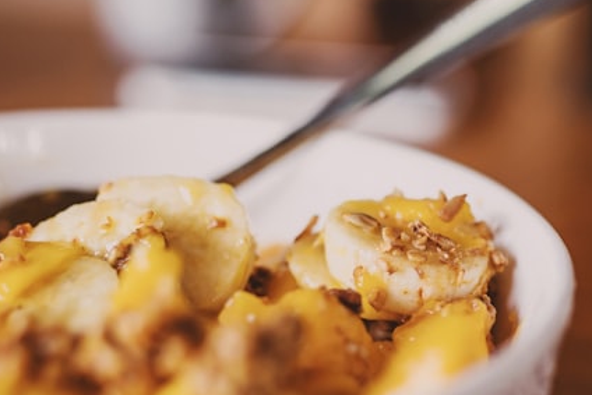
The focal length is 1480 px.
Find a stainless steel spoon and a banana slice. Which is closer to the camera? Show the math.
Stainless steel spoon: pixel (465, 28), depth ≈ 29.6 cm
Banana slice: pixel (409, 253), depth ≈ 25.1 cm
Comparison: 25.1 < 29.6
Answer: banana slice
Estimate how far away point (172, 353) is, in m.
0.212
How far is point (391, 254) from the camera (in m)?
0.251
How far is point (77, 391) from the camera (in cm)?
21.0
